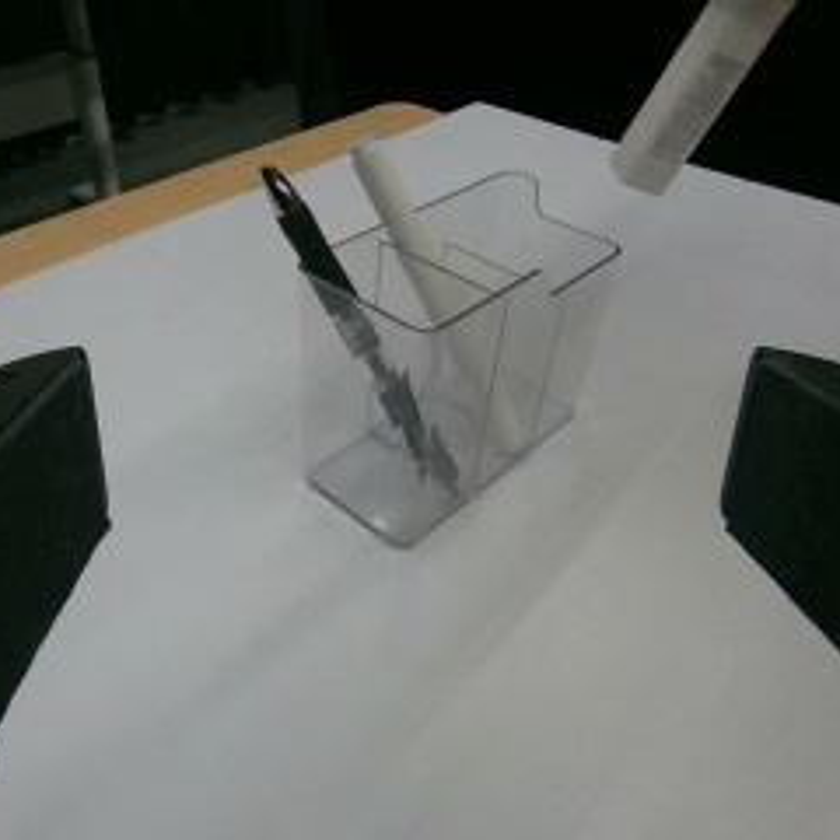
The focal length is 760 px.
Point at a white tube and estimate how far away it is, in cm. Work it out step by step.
Location: (708, 71)
Opposite edges: (670, 65), (725, 103)
Size in the image = √((725 - 670)² + (103 - 65)²) = 67 px
Actual size ≈ 2.3 cm
Distance = focal length × actual size / size in the image = 760 × 2.3 / 67 = 26.1 cm
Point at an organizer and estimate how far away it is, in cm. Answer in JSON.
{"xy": [488, 341], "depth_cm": 25.8}
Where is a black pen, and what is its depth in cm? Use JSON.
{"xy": [428, 456], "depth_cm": 26.8}
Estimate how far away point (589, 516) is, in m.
0.314
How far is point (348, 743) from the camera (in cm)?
23.7
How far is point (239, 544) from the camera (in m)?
0.298
